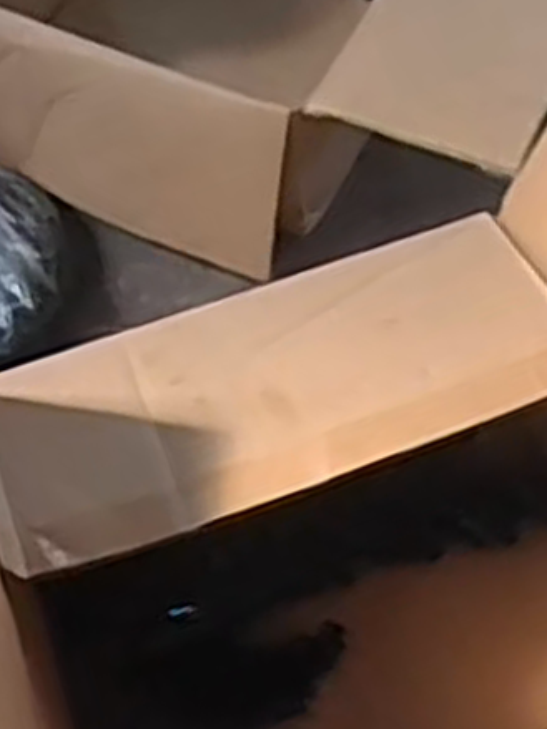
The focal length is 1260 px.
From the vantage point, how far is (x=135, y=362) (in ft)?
2.16

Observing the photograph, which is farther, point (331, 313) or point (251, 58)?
point (251, 58)

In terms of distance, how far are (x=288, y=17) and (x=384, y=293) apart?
0.37m

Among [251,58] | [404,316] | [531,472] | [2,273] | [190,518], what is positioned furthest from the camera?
[251,58]

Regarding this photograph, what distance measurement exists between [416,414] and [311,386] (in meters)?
0.06

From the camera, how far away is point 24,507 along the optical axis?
60.5 centimetres

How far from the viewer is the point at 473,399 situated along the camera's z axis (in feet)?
2.04

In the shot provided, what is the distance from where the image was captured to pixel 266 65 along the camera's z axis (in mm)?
909

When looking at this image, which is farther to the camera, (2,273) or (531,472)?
(2,273)

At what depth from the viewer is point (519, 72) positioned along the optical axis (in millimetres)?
752

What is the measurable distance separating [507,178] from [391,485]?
190 mm

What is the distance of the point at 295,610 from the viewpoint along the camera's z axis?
0.71 metres

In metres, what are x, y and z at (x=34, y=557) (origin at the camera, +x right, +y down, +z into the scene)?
(-0.108, 0.087, 0.582)

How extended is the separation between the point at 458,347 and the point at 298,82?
0.32m

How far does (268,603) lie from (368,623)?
5.8cm

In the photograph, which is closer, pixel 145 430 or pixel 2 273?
pixel 145 430

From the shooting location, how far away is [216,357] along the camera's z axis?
0.66m

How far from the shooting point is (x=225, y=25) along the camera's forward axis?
0.95m

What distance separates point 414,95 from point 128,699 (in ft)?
1.30

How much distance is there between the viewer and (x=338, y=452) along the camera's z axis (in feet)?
2.01

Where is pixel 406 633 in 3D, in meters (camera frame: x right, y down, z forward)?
(0.076, 0.152, 0.721)

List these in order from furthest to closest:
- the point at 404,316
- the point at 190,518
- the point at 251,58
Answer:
1. the point at 251,58
2. the point at 404,316
3. the point at 190,518

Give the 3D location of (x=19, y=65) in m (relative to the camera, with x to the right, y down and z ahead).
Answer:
(-0.164, -0.193, 0.809)
